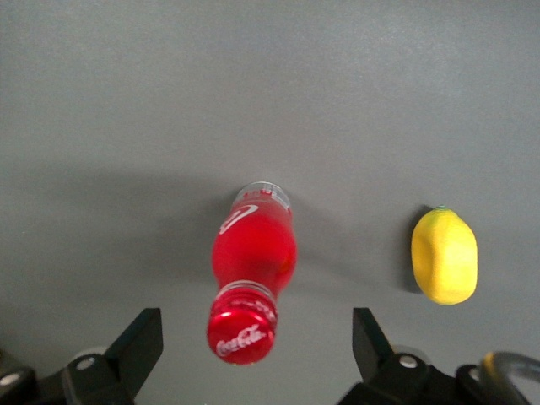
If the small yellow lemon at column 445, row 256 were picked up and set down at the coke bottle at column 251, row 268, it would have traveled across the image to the left.
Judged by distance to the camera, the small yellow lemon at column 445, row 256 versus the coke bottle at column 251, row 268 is farther.
